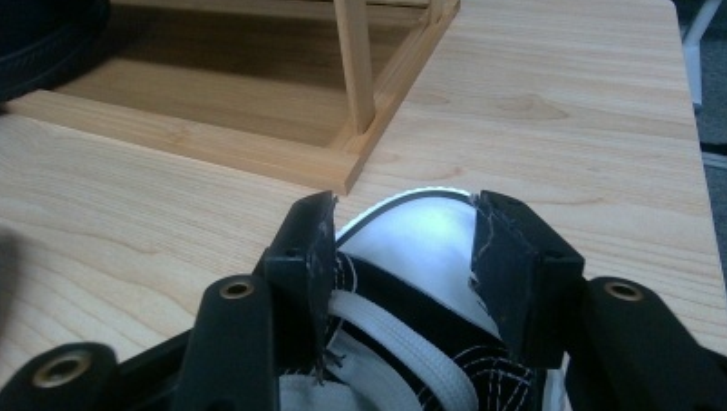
Question: What's the camera's distance to the spot at pixel (697,104), in mm? Leave out the unit.
Answer: 1081

Question: Which is the closer of the two, the black-and-white sneaker at (425,254) or the spot at pixel (555,24)?
Answer: black-and-white sneaker at (425,254)

Question: In this picture, how far from the camera is the spot at pixel (405,337), in mm? Leave out the unit.
Answer: 84

Question: Does the camera see the spot at pixel (521,339) from a shorter distance than the spot at pixel (214,93)? True or false?
Answer: true

Question: depth of the spot at pixel (653,28)
Answer in mm. Leave out the unit.
Answer: 277

